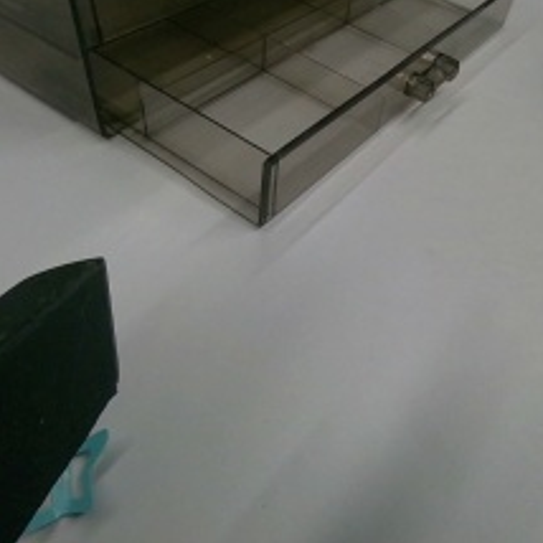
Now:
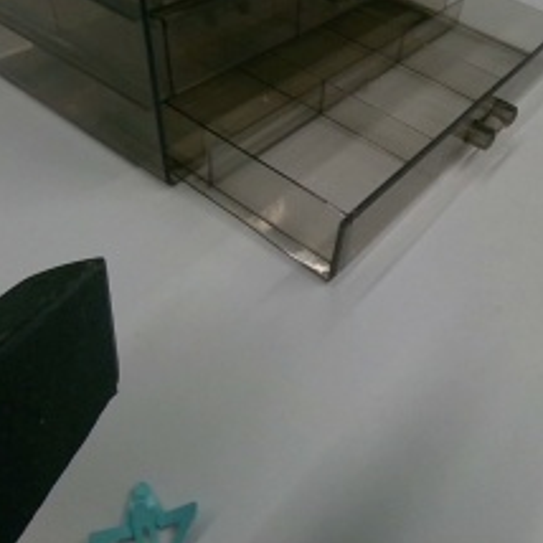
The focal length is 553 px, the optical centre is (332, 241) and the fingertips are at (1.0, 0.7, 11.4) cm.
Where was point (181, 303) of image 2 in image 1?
[111, 250]
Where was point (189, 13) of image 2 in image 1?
out of view
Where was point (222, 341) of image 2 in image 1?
[149, 284]
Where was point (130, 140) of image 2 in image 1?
[66, 95]
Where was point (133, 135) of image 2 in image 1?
[68, 89]
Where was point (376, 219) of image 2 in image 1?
[312, 168]
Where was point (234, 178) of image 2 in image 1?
[172, 131]
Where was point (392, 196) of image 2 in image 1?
[323, 142]
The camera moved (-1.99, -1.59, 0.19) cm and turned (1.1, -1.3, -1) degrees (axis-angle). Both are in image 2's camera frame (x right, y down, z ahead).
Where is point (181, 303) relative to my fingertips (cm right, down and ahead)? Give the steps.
In image 1: (111, 250)
Lens distortion: small
With the camera's turn undone = (111, 250) rotated by (-1.1, 1.3, 1) degrees = (125, 257)
Disparity in x = 125 - 181 = -56 px
Pixels from centre = 125 - 332 = -207 px
Depth = (focal length · move right - pixels from centre · move ahead) / disparity = (553 · (-1.99) - (-207) · 0.19) / (-56) = (-1100.47 - (-39.33)) / (-56) = -1061.14 / (-56) = 18.9 cm
Right of the camera = (x - centre x) · depth / focal length = (181 - 332) · 18.9 / 553 = -5.2 cm
Down from the camera = (y - centre y) · depth / focal length = (303 - 241) · 18.9 / 553 = 2.1 cm
From the fingertips = (right, down, depth) - fingertips = (-5.2, 2.1, 18.9) - (1.0, 0.7, 11.4) = (-6.2, 1.4, 7.5) cm
Is that point where the fingertips would close? no
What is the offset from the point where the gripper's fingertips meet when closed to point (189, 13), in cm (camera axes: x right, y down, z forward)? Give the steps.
In image 1: out of view, so can't triangulate
Estimated depth ≈ 18.7 cm
Right of the camera = (x - centre x) · depth / focal length = (189 - 332) · 18.7 / 553 = -4.8 cm
Down from the camera = (y - centre y) · depth / focal length = (13 - 241) · 18.7 / 553 = -7.7 cm
From the fingertips = (right, down, depth) - fingertips = (-4.8, -7.7, 18.7) - (1.0, 0.7, 11.4) = (-5.8, -8.4, 7.3) cm
Is that point where the fingertips would close? no
